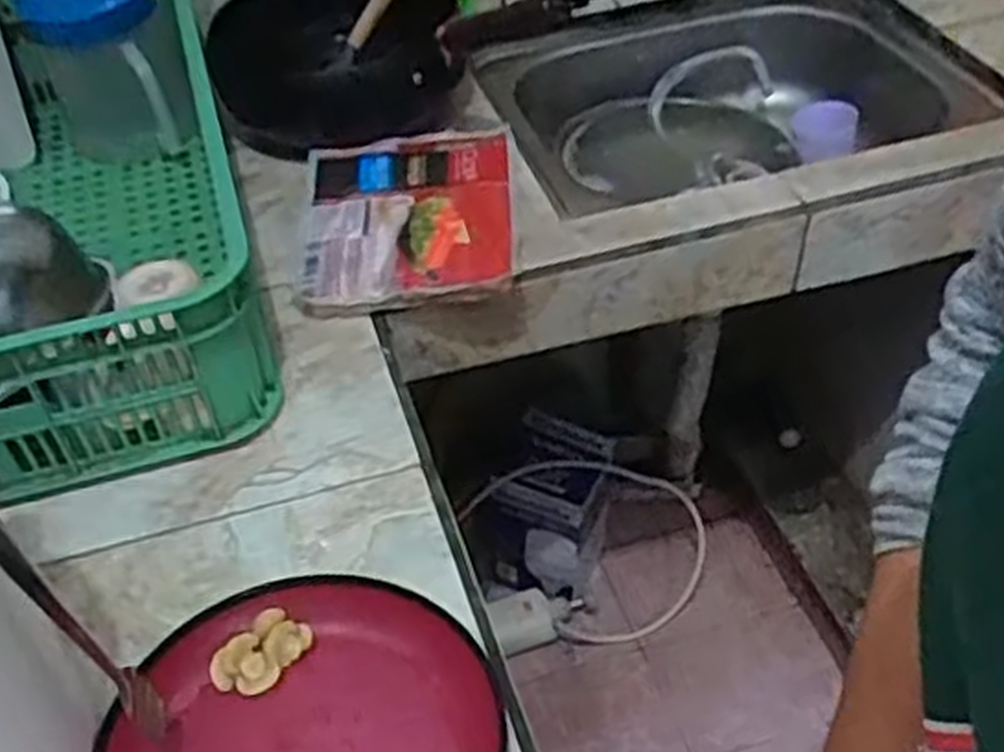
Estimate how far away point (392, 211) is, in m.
0.931
